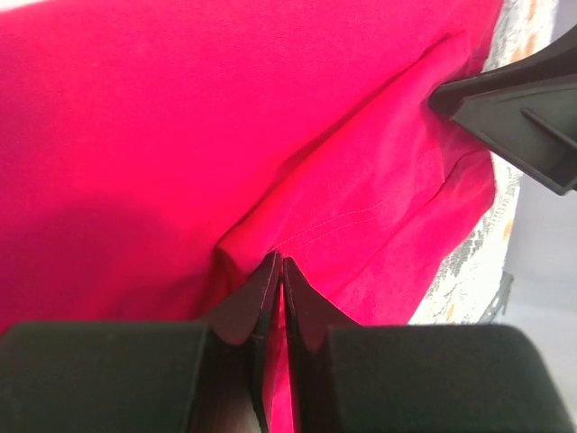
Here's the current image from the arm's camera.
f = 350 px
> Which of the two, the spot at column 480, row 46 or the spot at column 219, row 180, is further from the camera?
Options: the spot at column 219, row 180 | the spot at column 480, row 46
the spot at column 480, row 46
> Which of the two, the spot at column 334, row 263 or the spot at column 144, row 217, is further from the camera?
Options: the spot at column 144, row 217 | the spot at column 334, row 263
the spot at column 334, row 263
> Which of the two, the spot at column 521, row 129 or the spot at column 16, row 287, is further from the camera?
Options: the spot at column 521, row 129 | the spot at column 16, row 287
the spot at column 521, row 129
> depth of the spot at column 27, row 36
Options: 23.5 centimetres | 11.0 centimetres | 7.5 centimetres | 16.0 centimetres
7.5 centimetres
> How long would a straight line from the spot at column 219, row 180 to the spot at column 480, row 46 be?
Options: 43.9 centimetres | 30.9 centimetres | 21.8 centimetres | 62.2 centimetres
21.8 centimetres
